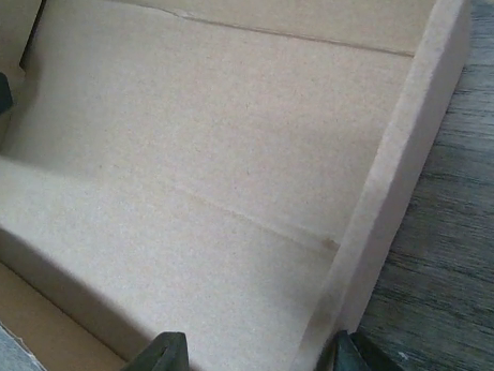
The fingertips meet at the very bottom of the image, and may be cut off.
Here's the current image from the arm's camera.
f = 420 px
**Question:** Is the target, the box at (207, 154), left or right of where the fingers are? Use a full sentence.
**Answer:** To line up with the box at (207, 154), the gripper must shift left.

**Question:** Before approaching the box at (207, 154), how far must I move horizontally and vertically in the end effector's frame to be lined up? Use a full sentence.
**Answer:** To center the box at (207, 154) on the tool axis, the gripper moves 1.9 centimetres left and 2.5 centimetres up.

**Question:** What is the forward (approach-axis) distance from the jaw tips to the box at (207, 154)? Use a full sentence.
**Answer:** Moving straight along its axis, the tool tip reaches the level of the box at (207, 154) after 7.0 centimetres.

